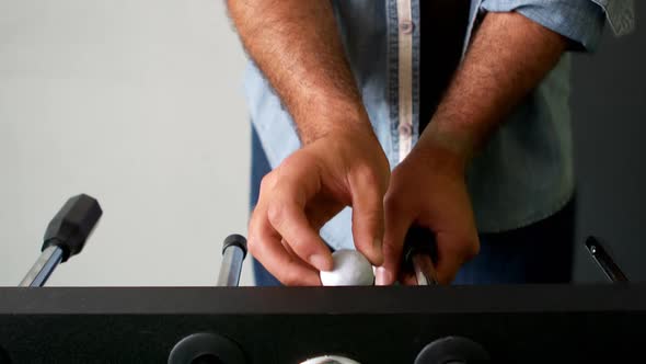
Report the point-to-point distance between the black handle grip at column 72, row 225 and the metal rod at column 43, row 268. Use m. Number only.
0.066

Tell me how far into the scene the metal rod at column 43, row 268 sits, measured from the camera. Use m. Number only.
0.792

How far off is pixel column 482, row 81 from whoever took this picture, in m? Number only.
0.934

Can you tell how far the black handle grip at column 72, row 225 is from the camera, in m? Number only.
0.850

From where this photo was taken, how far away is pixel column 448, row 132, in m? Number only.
0.911

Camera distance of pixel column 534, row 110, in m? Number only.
1.029

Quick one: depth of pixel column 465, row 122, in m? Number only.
0.919

